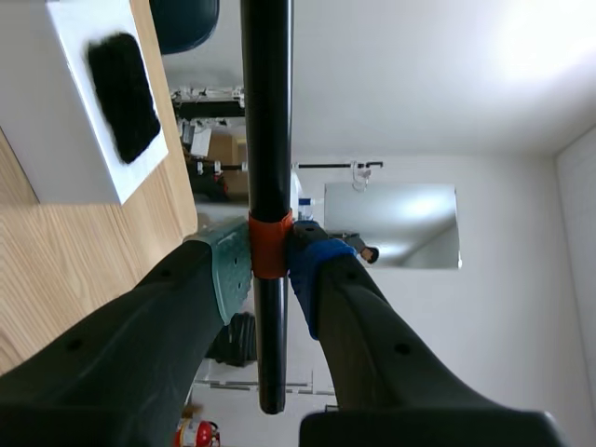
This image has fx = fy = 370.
**Tell me how far into the scene the spot @ (123, 93) sits, measured from the camera. Use feet.**
About 1.0 ft

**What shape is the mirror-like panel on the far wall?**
Rectangular

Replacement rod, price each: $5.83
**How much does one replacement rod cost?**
$5.83

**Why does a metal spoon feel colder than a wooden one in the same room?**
Metal conducts heat away from your hand faster than wood does.

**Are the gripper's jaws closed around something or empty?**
Closed around a black rod

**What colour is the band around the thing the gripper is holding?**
Orange-red

